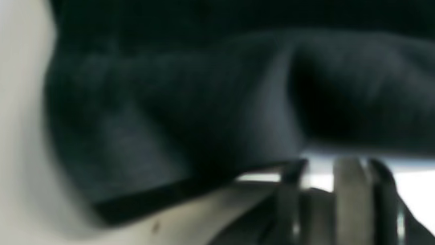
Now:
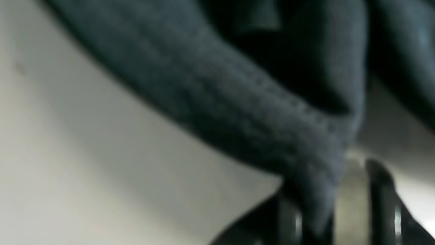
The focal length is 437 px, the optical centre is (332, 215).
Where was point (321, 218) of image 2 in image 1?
moved
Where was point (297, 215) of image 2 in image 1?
on the gripper
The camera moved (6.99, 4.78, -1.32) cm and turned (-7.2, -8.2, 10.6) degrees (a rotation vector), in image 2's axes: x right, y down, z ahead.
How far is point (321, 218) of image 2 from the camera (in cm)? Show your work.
In image 1: it moved, so can't triangulate
Estimated depth ≈ 10.0 cm
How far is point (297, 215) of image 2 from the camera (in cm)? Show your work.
In image 1: it moves with the camera, so can't triangulate
Estimated depth ≈ 9.4 cm
